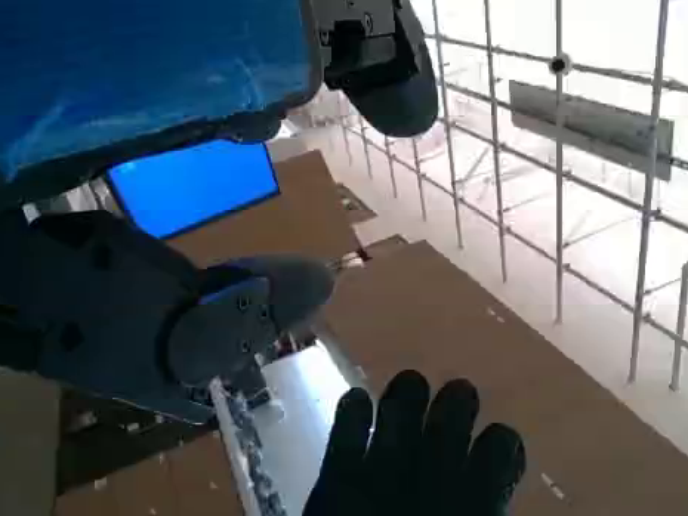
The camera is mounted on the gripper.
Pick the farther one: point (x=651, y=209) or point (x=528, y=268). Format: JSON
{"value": "point (x=528, y=268)"}
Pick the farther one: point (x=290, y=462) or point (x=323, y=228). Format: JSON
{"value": "point (x=323, y=228)"}
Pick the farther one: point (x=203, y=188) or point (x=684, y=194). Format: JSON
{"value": "point (x=684, y=194)"}
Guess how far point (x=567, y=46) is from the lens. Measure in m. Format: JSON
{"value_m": 3.44}
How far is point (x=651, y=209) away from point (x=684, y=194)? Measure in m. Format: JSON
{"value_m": 0.17}
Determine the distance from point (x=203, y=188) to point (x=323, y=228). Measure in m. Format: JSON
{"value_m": 1.98}
